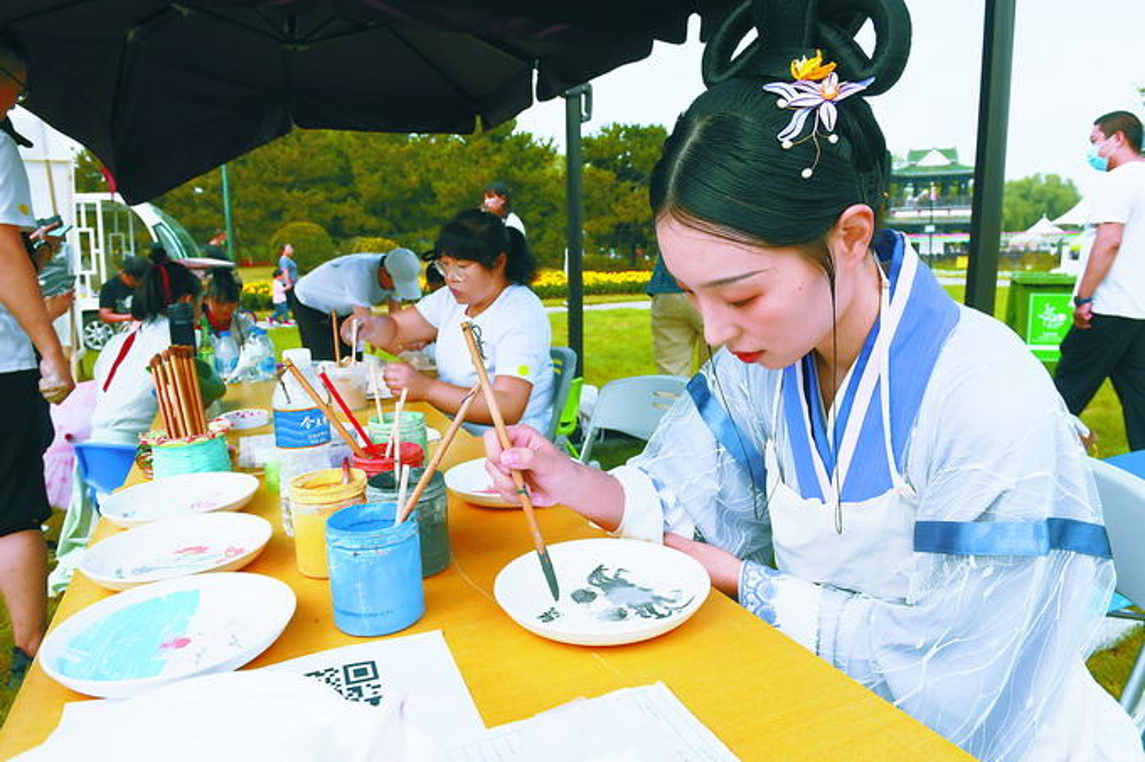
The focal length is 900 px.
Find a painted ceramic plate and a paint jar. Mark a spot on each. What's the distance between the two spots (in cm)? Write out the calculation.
Painted ceramic plate: pixel (167, 633), depth ≈ 73.2 cm
Paint jar: pixel (374, 571), depth ≈ 72.4 cm
Difference in the image plane ≈ 17.9 cm
Depth difference = 73.2 - 72.4 = 0.8 cm
Distance = √(difference in the image plane² + depth difference²) = √(17.9² + 0.8²) = 17.9 cm
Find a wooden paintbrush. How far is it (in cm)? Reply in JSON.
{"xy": [512, 471], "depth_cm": 81.3}
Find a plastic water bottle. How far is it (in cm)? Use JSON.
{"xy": [298, 429], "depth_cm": 109.3}
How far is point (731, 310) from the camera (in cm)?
79.4
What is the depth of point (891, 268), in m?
0.853
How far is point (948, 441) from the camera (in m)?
0.759
